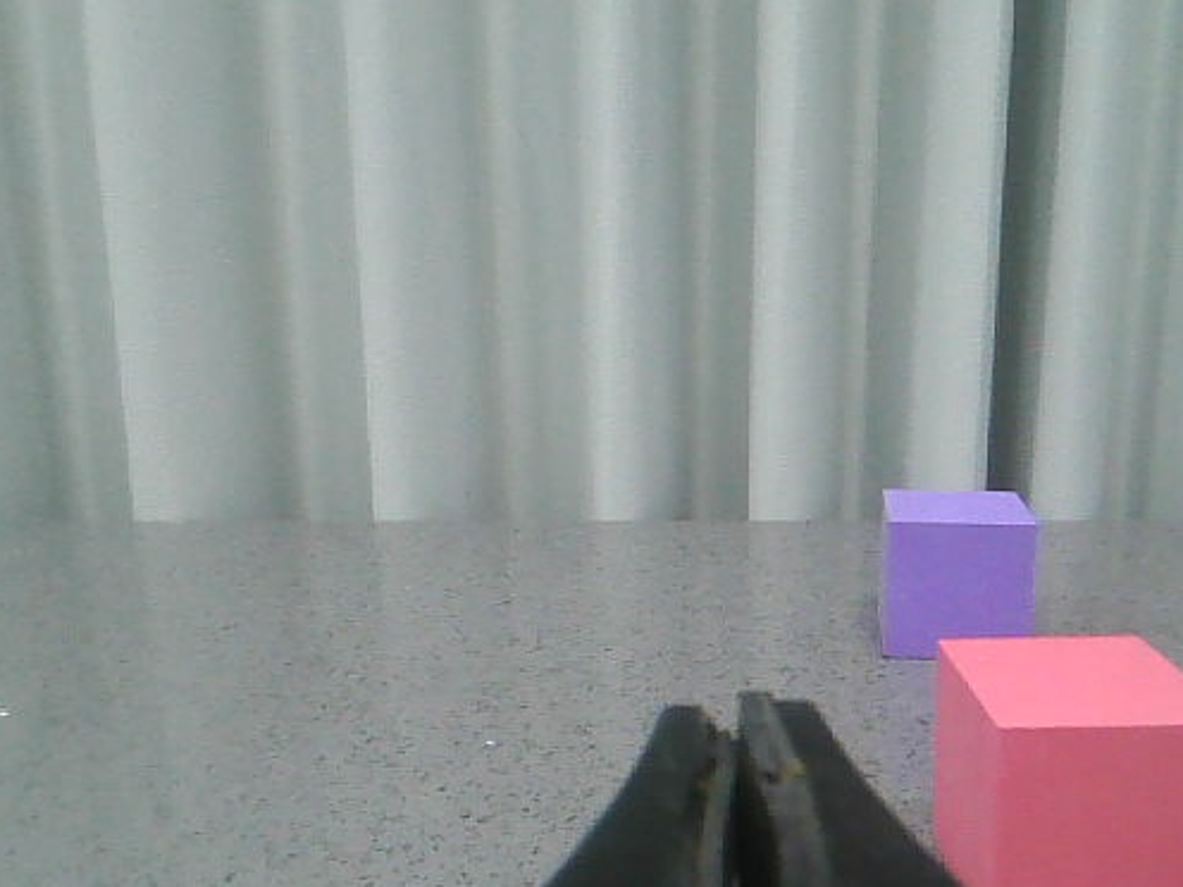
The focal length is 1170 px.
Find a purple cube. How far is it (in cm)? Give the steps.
Position in the image: (959, 549)
Endpoints: (884, 573), (1034, 576)
Apparent size = √((1034 - 884)² + (576 - 573)²) = 150 px
Real size ≈ 6.1 cm
Depth = focal length × real size / apparent size = 1170 × 6.1 / 150 = 47.6 cm
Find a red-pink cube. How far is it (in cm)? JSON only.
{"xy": [1088, 759], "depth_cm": 28.6}
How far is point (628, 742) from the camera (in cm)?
41.3
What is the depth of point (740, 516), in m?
0.741
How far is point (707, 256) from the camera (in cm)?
71.1
